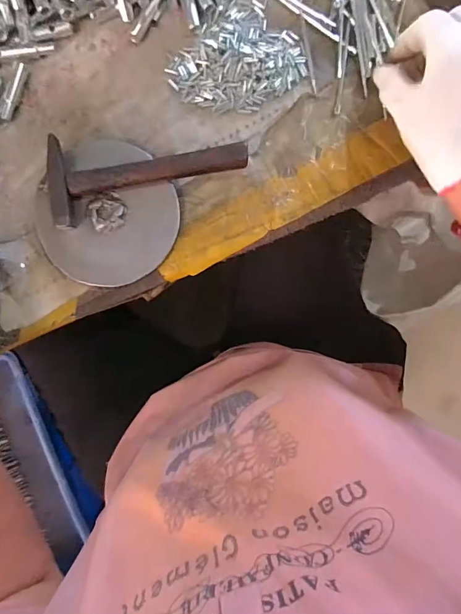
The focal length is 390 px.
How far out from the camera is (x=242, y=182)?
0.35 m

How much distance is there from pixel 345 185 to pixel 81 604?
39.3 centimetres

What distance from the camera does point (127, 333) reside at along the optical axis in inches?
22.45

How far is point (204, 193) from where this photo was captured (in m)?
0.35

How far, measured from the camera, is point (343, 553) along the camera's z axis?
0.694 feet

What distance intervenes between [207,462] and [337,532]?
11.2 cm

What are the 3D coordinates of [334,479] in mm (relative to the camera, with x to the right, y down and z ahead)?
(66, 109, 244)

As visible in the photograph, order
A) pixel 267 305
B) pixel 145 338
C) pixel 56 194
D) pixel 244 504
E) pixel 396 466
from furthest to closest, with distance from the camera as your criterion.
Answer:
pixel 145 338 → pixel 267 305 → pixel 56 194 → pixel 244 504 → pixel 396 466

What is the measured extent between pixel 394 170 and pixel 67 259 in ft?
1.02

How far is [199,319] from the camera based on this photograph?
2.029 ft

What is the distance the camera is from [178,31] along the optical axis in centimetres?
33.2

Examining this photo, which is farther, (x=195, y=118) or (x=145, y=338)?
(x=145, y=338)

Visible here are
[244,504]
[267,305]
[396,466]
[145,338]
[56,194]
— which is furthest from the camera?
[145,338]

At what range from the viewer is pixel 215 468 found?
293 millimetres

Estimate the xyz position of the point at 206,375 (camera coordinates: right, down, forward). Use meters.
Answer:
(-0.027, 0.078, 0.439)

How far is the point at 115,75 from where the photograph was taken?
34.0 cm

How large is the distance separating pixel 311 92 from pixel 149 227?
0.630 feet

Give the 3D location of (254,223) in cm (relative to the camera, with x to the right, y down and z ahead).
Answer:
(2.2, -7.7, 35.6)

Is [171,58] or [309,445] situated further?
[171,58]

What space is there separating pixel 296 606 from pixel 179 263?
0.27 m

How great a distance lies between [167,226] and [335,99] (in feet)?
0.63

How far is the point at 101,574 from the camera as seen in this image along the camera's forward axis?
280mm

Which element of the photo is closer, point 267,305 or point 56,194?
point 56,194
